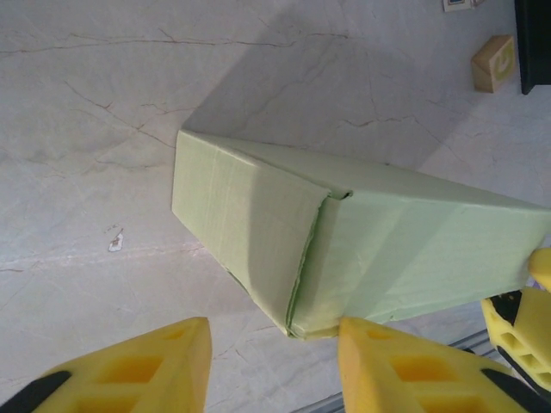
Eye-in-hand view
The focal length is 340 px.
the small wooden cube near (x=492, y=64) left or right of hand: Right.
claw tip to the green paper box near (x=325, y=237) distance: 3.3 centimeters.
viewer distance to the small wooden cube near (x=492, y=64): 24.3 centimeters.
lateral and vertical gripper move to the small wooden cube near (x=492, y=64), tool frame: Right 16.1 centimeters; up 5.9 centimeters.
